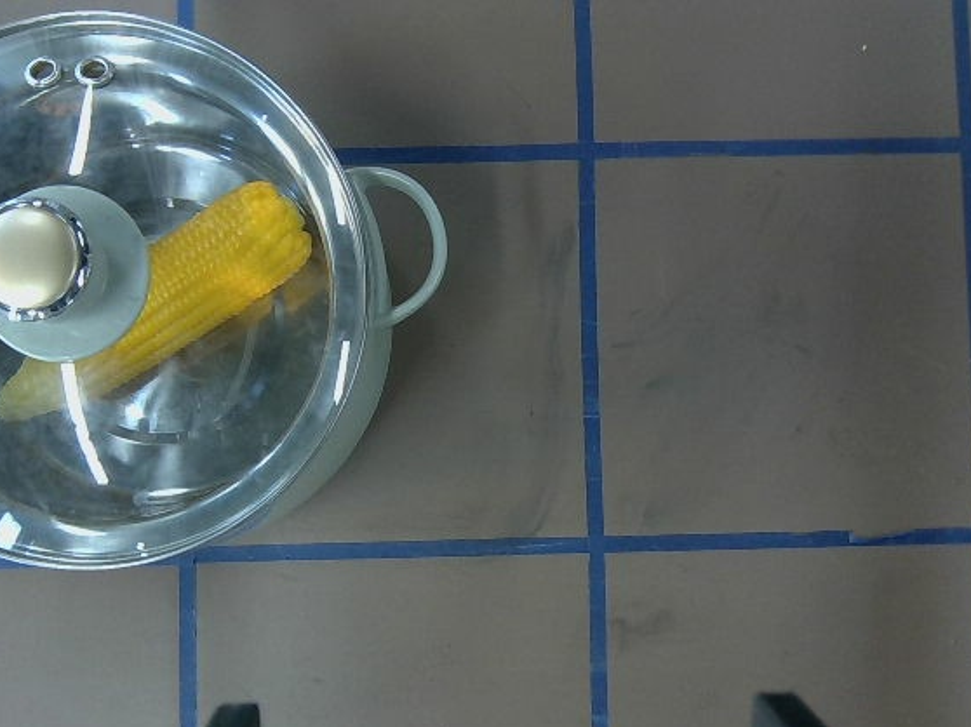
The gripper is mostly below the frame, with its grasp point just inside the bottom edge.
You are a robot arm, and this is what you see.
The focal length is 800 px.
[request] Which side of the fingers is the lid at (60,120) on, and how far over?
a) left: 196mm
b) right: 196mm
[reply] a
[request] In which lateral direction, left or right, does the corn at (246,244) sit relative to the gripper?
a) left
b) right
[reply] a
[request] Determine the axial distance between the fingertips and the corn at (246,244).
a) 240mm
b) 514mm
[reply] a
[request] In this wrist-cam shot, should you move up or down to point straight at the corn at (246,244)?
a) down
b) up
[reply] b
[request] With 160mm more along my pointing direction, would I still be short of the lid at (60,120)?
a) No
b) Yes
[reply] b
